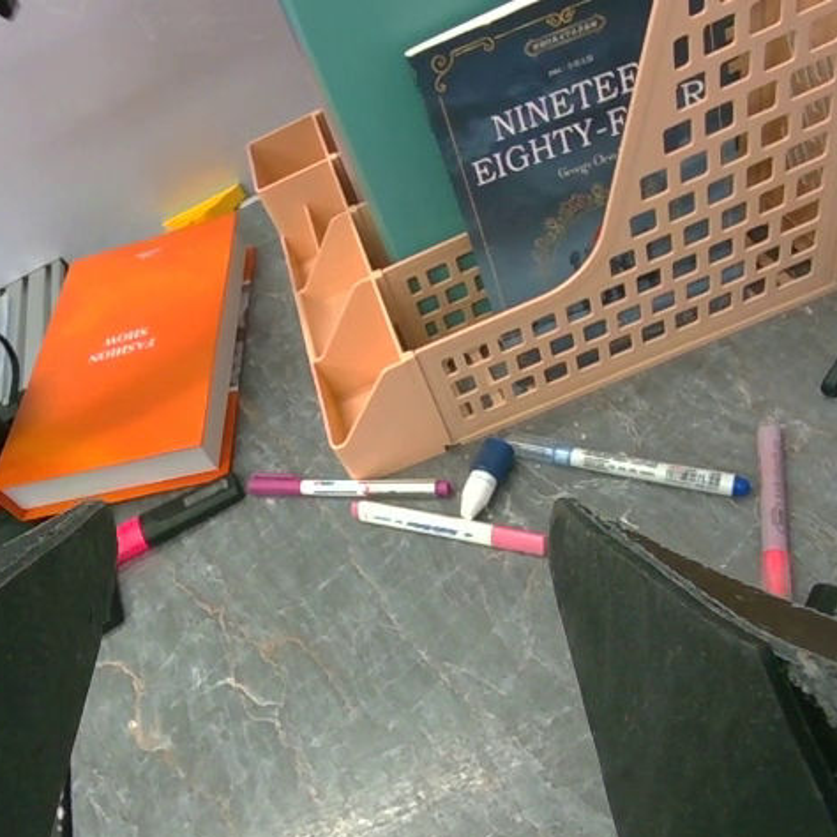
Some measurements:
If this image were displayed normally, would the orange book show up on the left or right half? Left
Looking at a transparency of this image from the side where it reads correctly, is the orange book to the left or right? Left
